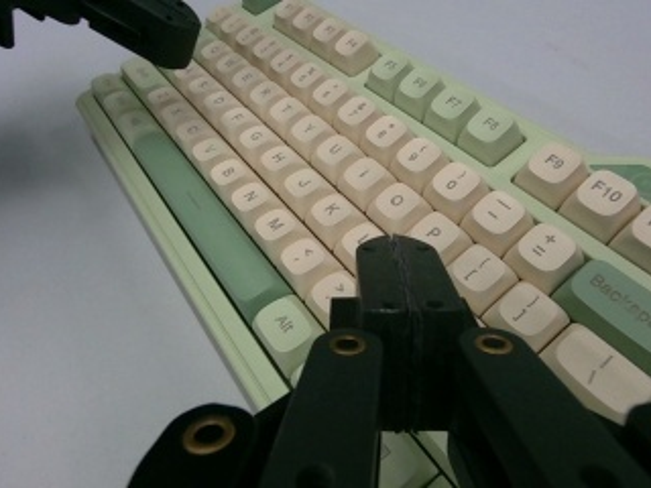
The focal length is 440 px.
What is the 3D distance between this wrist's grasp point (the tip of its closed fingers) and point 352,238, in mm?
40

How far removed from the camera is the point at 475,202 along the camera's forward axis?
14.6 centimetres

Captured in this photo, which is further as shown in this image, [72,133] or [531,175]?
[72,133]

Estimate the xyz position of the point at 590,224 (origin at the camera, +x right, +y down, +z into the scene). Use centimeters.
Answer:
(8.3, -0.6, 13.2)

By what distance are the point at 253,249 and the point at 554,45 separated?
0.21 m

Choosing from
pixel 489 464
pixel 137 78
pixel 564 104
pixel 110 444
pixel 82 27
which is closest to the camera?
pixel 489 464

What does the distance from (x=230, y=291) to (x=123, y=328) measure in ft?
0.20

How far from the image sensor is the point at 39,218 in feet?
0.77

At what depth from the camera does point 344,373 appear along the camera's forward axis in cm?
6.1

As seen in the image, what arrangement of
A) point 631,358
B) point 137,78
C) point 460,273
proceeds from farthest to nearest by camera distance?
point 137,78 → point 460,273 → point 631,358

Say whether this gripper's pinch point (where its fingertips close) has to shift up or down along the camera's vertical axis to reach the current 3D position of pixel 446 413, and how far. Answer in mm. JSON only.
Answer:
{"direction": "down", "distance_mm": 22}

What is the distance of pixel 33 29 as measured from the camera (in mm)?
383

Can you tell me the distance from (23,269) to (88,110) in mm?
91

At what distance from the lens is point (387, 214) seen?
6.02 inches

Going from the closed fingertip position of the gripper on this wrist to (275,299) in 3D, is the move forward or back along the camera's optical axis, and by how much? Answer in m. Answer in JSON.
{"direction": "forward", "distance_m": 0.034}

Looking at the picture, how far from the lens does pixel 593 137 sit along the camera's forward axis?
0.640 ft

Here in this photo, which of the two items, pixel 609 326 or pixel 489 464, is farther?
pixel 609 326

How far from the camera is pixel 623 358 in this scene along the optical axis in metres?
0.11

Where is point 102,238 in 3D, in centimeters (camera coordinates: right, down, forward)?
(-10.6, -0.2, 21.7)

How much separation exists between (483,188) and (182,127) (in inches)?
5.46

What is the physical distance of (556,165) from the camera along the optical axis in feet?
0.46

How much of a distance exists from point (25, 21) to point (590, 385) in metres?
0.49

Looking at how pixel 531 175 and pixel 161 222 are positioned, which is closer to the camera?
pixel 531 175

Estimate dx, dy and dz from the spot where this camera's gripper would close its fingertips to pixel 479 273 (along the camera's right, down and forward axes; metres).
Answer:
(0.031, 0.003, 0.020)

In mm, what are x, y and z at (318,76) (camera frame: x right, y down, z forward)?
(-3, -77, 202)

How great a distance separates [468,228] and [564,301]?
3.7 centimetres

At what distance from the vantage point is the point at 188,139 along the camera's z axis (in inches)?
7.95
